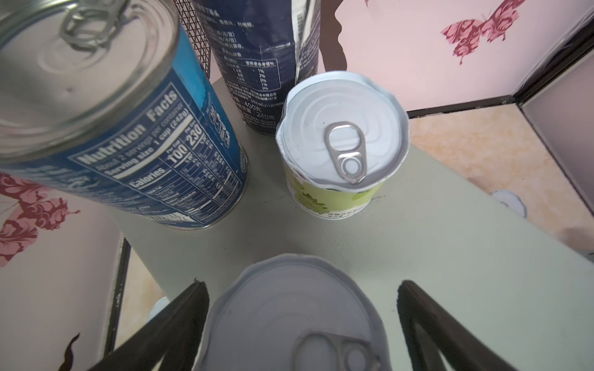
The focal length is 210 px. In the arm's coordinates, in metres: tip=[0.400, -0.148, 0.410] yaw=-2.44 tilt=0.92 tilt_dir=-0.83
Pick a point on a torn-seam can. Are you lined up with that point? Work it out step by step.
Torn-seam can: at (263, 64)
Spot straight below the gripper: (298, 296)
Error right in the image ≈ -0.019 m
Error up in the image ≈ 0.111 m
Image right, in the arm's axes = (cos(yaw), sin(yaw)) = (cos(-2.44), sin(-2.44)) = (-0.764, -0.645)
Image up, in the arm's axes = (-sin(yaw), cos(yaw)) = (0.645, -0.764)
Move = error right × image right + error up × image up = -0.019 × (-0.764, -0.645) + 0.111 × (0.645, -0.764) = (0.086, -0.073) m
Goal = tip + move = (0.400, -0.148) + (0.086, -0.073) = (0.486, -0.221) m
Distance to move = √(0.086² + (-0.073)²) = 0.113 m
Lined up (within 0.02 m)? 0.113 ≥ 0.02, so no
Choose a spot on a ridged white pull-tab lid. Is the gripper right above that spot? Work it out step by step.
Ridged white pull-tab lid: at (289, 314)
Spot straight below the gripper: (298, 296)
Error right in the image ≈ -0.003 m
Error up in the image ≈ -0.007 m
Image right, in the arm's axes = (cos(yaw), sin(yaw)) = (cos(-2.44), sin(-2.44)) = (-0.764, -0.645)
Image up, in the arm's axes = (-sin(yaw), cos(yaw)) = (0.645, -0.764)
Move = error right × image right + error up × image up = -0.003 × (-0.764, -0.645) + (-0.007) × (0.645, -0.764) = (-0.002, 0.007) m
Goal = tip + move = (0.400, -0.148) + (-0.002, 0.007) = (0.398, -0.141) m
Distance to move = √((-0.002)² + 0.007²) = 0.007 m
Lined up (within 0.02 m)? 0.007 < 0.02, so yes
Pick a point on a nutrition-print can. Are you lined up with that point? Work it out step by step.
Nutrition-print can: at (128, 144)
Spot straight below the gripper: (298, 296)
Error right in the image ≈ -0.056 m
Error up in the image ≈ 0.045 m
Image right, in the arm's axes = (cos(yaw), sin(yaw)) = (cos(-2.44), sin(-2.44)) = (-0.764, -0.645)
Image up, in the arm's axes = (-sin(yaw), cos(yaw)) = (0.645, -0.764)
Move = error right × image right + error up × image up = -0.056 × (-0.764, -0.645) + 0.045 × (0.645, -0.764) = (0.072, 0.002) m
Goal = tip + move = (0.400, -0.148) + (0.072, 0.002) = (0.472, -0.146) m
Distance to move = √(0.072² + 0.002²) = 0.072 m
Lined up (within 0.02 m)? 0.072 ≥ 0.02, so no
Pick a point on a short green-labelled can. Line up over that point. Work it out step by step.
Short green-labelled can: at (340, 144)
Spot straight below the gripper: (298, 296)
Error right in the image ≈ 0.025 m
Error up in the image ≈ 0.068 m
Image right, in the arm's axes = (cos(yaw), sin(yaw)) = (cos(-2.44), sin(-2.44)) = (-0.764, -0.645)
Image up, in the arm's axes = (-sin(yaw), cos(yaw)) = (0.645, -0.764)
Move = error right × image right + error up × image up = 0.025 × (-0.764, -0.645) + 0.068 × (0.645, -0.764) = (0.025, -0.068) m
Goal = tip + move = (0.400, -0.148) + (0.025, -0.068) = (0.425, -0.216) m
Distance to move = √(0.025² + (-0.068)²) = 0.072 m
Lined up before the move (within 0.02 m)? 0.072 ≥ 0.02, so no
